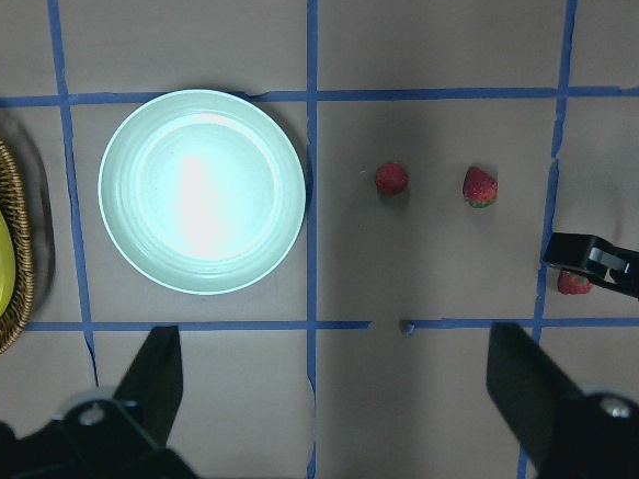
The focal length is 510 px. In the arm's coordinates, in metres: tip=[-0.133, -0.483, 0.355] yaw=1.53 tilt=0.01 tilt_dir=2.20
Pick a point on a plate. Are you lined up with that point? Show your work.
Plate: at (202, 182)
Where the gripper would land: (313, 183)
Error right in the image ≈ -0.108 m
Error up in the image ≈ 0.003 m
Image right, in the arm's axes = (cos(yaw), sin(yaw)) = (cos(1.53), sin(1.53)) = (0.041, 0.999)
Image up, in the arm's axes = (-sin(yaw), cos(yaw)) = (-0.999, 0.041)
Move = error right · image right + error up · image up = -0.108 · (0.041, 0.999) + 0.003 · (-0.999, 0.041) = (-0.007, -0.108) m
Target = tip + move = (-0.133, -0.483) + (-0.007, -0.108) = (-0.140, -0.591) m
Distance to move = √((-0.007)² + (-0.108)²) = 0.108 m
Lined up (within 0.02 m)? 0.108 ≥ 0.02, so no
